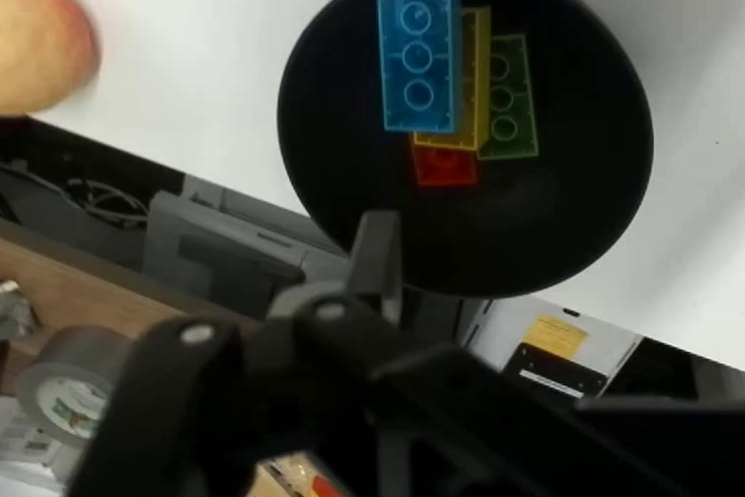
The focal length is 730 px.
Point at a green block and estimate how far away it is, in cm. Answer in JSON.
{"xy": [514, 134], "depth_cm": 37.4}
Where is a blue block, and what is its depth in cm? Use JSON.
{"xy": [421, 22], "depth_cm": 27.8}
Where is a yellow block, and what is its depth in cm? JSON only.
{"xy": [479, 72], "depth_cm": 32.7}
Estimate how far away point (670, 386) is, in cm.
136.8
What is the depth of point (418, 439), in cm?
9.2
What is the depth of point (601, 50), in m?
0.301
